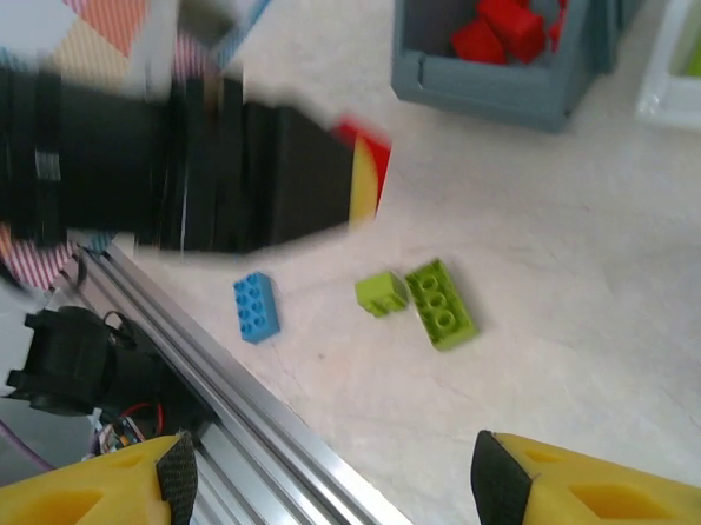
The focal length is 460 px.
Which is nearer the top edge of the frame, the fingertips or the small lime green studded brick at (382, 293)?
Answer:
The small lime green studded brick at (382, 293).
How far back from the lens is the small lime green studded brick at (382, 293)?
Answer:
14 inches.
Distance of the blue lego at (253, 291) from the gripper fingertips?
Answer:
14 inches.
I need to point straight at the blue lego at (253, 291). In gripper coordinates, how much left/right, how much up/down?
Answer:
Left: 3 inches; down: 5 inches.
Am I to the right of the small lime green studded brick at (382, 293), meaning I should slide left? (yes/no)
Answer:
No.
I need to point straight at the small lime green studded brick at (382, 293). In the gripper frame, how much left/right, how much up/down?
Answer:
Right: 2 inches; down: 4 inches.
